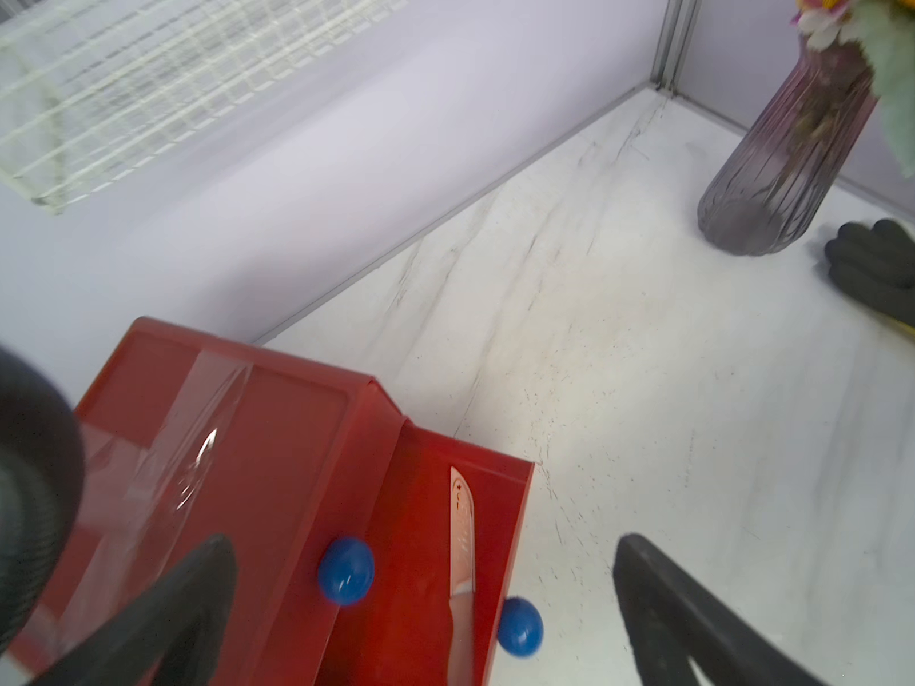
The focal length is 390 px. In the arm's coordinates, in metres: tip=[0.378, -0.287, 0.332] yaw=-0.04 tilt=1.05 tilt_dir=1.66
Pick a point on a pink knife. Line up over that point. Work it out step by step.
Pink knife: pixel (462, 513)
Going straight down, the gripper lands at: (494, 582)
Offset right in the picture ~ -0.018 m
Offset up in the picture ~ 0.037 m
Picture right, in the arm's axes = (cos(yaw), sin(yaw)) = (cos(-0.04), sin(-0.04)) = (0.999, -0.040)
Picture up, in the arm's axes = (-sin(yaw), cos(yaw)) = (0.040, 0.999)
Move = offset right * picture right + offset up * picture up = -0.018 * (0.999, -0.040) + 0.037 * (0.040, 0.999) = (-0.017, 0.038) m
New position = tip + move = (0.378, -0.287) + (-0.017, 0.038) = (0.361, -0.249) m
Length of the move = sqrt((-0.017)**2 + 0.038**2) = 0.042 m
Lined up to begin with (within 0.02 m)? 0.042 >= 0.02, so no
